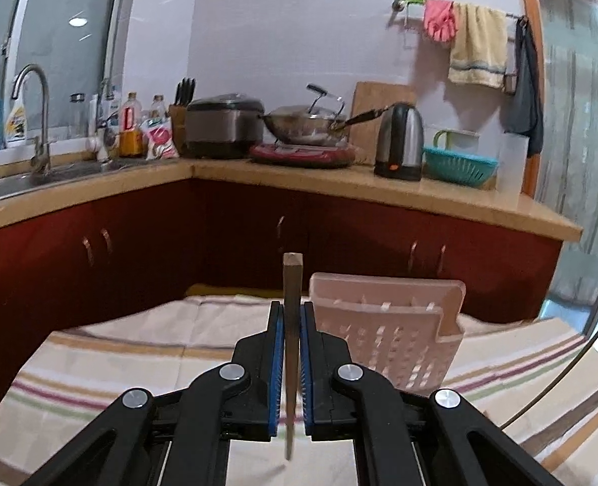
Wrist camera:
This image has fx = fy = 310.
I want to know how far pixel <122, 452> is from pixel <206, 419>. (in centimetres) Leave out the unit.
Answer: 2.2
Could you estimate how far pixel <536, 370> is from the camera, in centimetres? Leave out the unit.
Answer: 37.3
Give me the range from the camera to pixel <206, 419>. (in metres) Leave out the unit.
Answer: 0.061
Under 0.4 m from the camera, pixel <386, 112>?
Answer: No.
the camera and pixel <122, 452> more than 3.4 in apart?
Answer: No.
